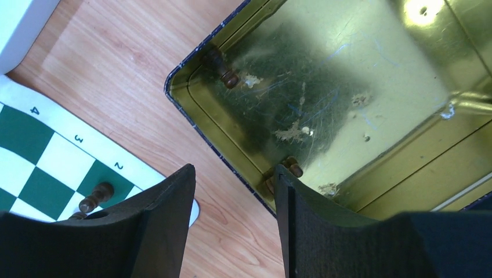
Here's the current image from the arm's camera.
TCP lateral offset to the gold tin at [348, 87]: right: 8 centimeters
